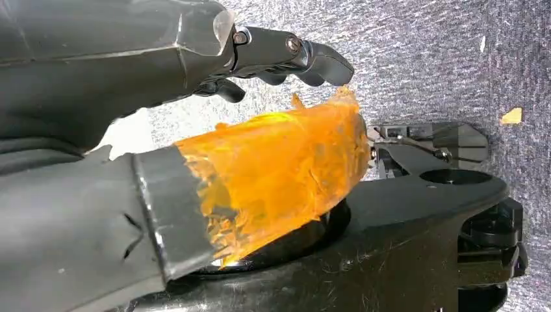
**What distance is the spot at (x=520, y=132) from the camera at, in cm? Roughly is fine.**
~30 centimeters.

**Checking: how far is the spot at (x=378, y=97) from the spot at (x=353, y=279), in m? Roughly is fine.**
~0.34 meters.

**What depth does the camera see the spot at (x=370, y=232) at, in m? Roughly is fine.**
~0.10 meters.

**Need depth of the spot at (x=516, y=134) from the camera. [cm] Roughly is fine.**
~31 centimeters.

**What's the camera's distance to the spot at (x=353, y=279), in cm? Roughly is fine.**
~10 centimeters.

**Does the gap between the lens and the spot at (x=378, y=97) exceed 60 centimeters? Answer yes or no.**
No.

